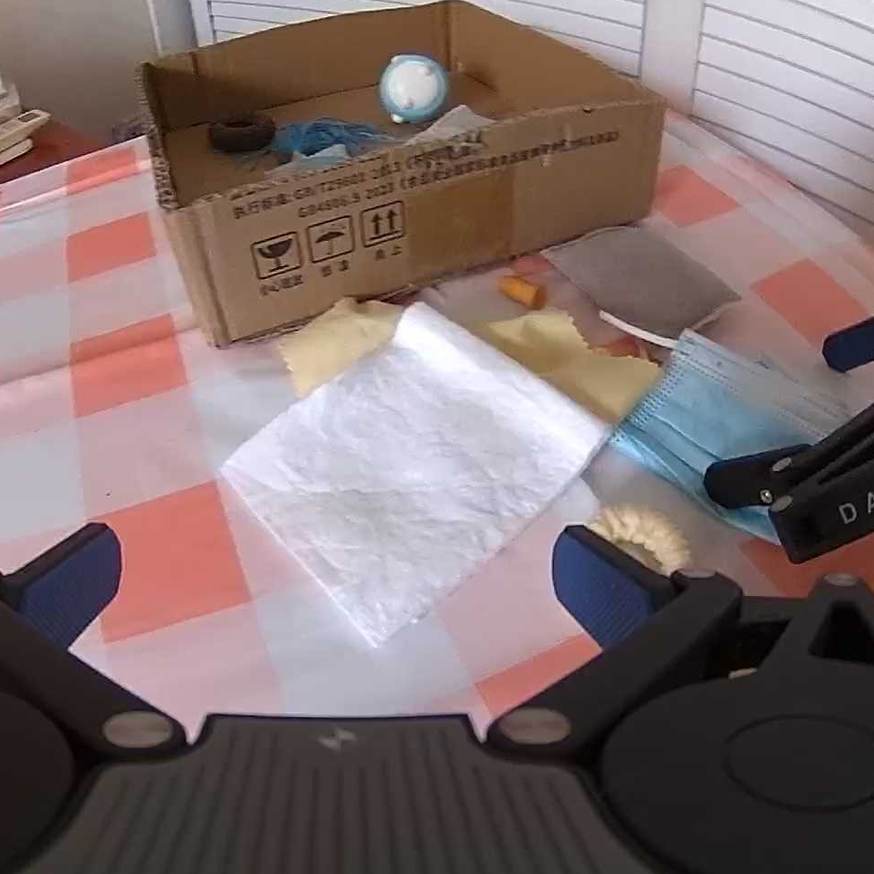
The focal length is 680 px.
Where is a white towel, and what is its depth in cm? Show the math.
Location: (412, 464)
Edge pixels: (300, 560), (519, 365)
Size in the image = √((519 - 300)² + (560 - 365)²) = 293 px
Real size ≈ 11.0 cm
Distance = focal length · real size / size in the image = 680 · 11.0 / 293 = 25.5 cm
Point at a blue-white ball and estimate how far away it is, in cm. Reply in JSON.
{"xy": [412, 83], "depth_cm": 40.1}
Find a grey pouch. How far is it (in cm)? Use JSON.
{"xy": [643, 283], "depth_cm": 29.3}
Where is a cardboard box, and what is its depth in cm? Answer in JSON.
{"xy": [271, 243], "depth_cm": 27.8}
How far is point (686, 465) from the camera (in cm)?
22.8
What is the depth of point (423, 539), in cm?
22.4
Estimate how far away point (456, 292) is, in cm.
32.2
